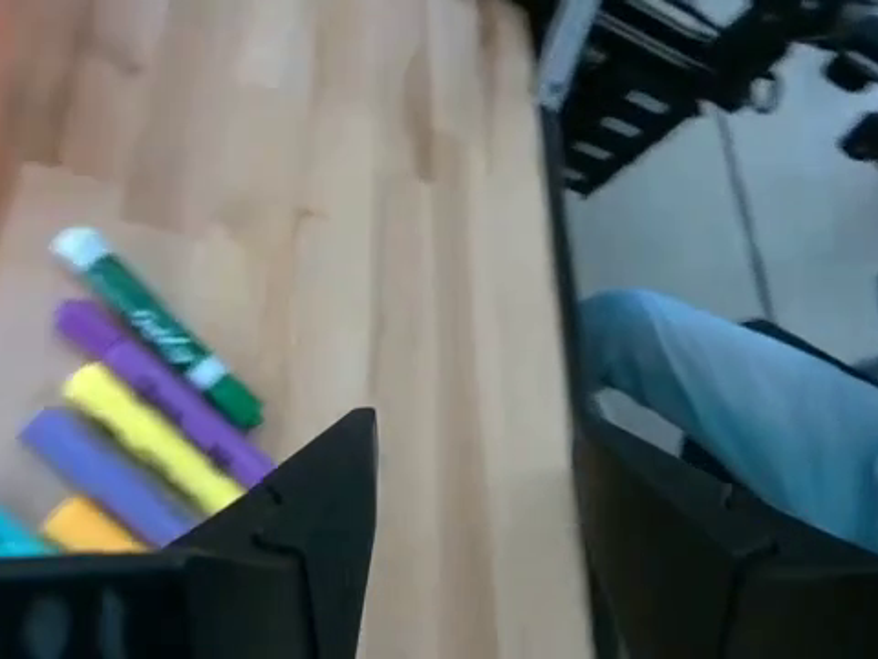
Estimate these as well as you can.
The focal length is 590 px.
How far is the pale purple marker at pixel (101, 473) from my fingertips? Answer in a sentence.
I'd put it at 19.7 cm.
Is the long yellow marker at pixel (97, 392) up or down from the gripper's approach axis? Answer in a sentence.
It's down.
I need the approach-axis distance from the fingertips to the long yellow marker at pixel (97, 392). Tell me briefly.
12.9 cm.
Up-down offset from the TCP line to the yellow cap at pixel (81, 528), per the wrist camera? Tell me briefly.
A correction of 9.3 cm down.
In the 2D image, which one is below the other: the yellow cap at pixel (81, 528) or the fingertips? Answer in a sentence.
In the 2D image, the yellow cap at pixel (81, 528) is below the fingertips.
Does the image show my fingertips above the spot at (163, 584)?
Yes.
